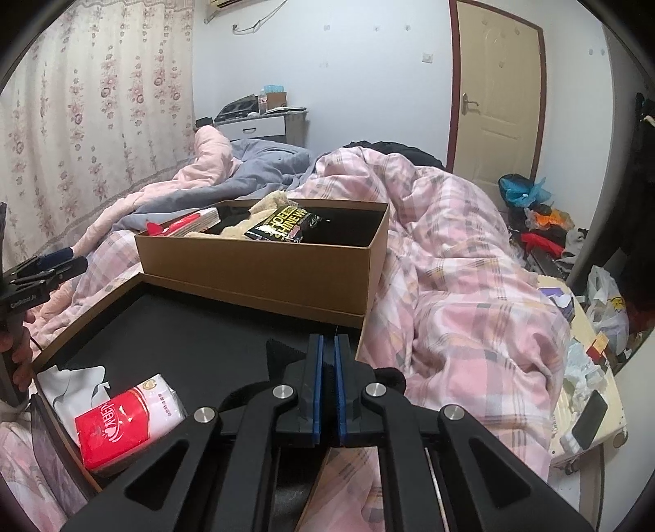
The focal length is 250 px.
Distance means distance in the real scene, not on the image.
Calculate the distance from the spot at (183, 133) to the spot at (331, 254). 85.9 inches
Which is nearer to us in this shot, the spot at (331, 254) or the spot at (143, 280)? the spot at (331, 254)
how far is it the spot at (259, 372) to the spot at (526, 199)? 84.3 inches
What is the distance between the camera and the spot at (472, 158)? 66.7 inches
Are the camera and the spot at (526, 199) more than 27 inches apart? yep
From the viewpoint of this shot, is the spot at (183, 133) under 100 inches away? yep
